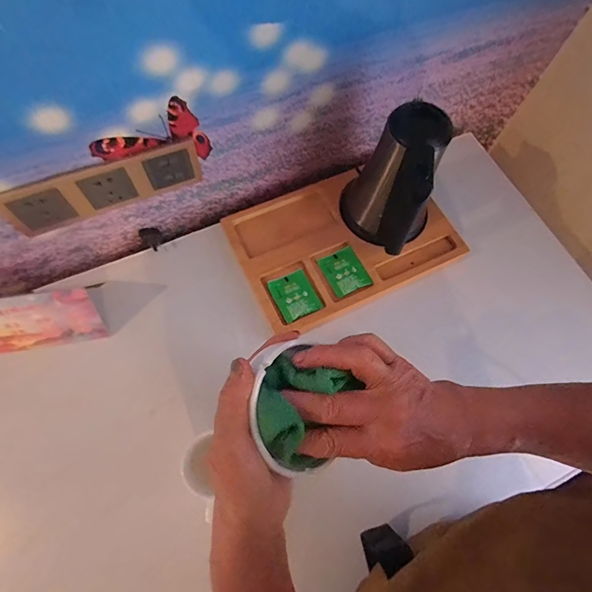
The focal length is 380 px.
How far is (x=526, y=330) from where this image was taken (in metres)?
0.585

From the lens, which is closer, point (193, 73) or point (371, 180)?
point (193, 73)

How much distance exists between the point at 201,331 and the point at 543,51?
692 millimetres

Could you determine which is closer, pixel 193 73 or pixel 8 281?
pixel 193 73

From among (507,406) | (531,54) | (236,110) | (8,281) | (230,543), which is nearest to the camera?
(230,543)

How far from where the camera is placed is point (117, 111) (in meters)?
0.405

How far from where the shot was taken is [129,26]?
341 mm

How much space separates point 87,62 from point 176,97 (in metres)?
0.090

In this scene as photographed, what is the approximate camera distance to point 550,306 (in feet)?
1.951

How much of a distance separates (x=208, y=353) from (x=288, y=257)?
0.625 ft

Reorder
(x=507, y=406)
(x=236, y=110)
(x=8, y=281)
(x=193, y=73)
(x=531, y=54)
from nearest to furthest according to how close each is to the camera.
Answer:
(x=507, y=406) < (x=193, y=73) < (x=236, y=110) < (x=8, y=281) < (x=531, y=54)

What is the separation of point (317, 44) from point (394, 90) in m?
0.173

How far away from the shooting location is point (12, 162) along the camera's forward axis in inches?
15.69

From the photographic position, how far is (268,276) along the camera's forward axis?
0.576 meters

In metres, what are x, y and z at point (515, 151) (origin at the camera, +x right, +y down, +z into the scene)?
(0.439, -0.289, 0.756)

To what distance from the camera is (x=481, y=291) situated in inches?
23.90

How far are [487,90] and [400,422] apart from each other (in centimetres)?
62.8

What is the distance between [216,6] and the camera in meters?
0.357

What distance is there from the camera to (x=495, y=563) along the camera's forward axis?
24.3 cm

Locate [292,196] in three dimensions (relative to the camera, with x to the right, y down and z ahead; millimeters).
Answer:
(-5, -168, 640)

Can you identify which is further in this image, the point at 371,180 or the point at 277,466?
the point at 371,180

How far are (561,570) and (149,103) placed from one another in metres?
0.519

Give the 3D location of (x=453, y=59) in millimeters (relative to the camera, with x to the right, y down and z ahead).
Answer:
(229, -343, 550)
